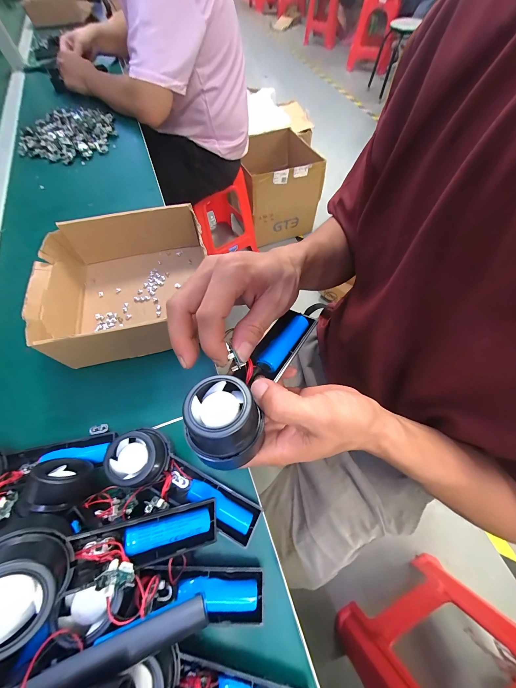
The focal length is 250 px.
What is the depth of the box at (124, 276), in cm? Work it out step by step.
Endpoints: (33, 263), (200, 263)
Physical size ≈ 23.7 cm
Apparent size = 200 − 33 = 167 px
Distance from the camera = focal length × physical size / apparent size = 250 × 23.7 / 167 = 35.5 cm
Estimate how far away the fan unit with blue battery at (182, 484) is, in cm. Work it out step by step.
Endpoints: (109, 444), (259, 516)
Physical size ≈ 16.6 cm
Apparent size = √((259 − 109)² + (516 − 444)²) = 166 px
Distance from the camera = focal length × physical size / apparent size = 250 × 16.6 / 166 = 25.0 cm
